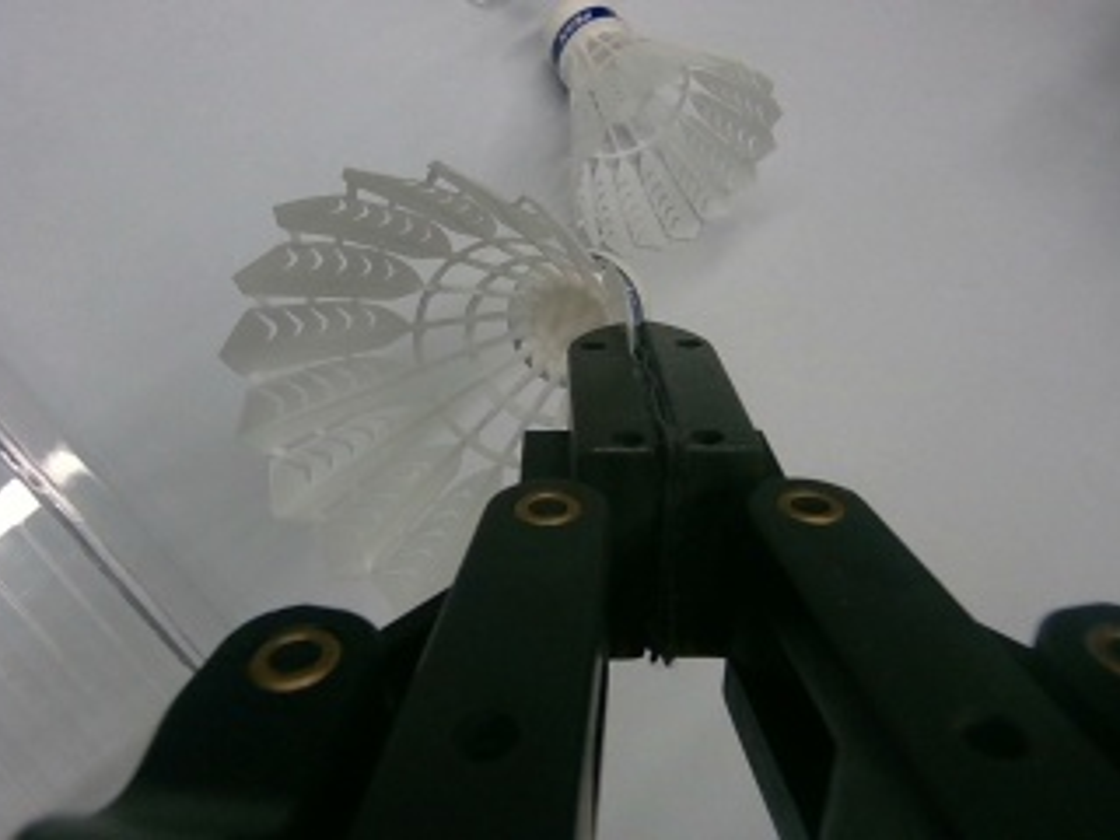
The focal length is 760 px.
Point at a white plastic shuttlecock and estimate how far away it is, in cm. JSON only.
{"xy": [677, 113], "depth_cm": 23.8}
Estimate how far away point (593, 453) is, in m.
0.09
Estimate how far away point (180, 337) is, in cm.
20.0
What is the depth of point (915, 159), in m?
0.28
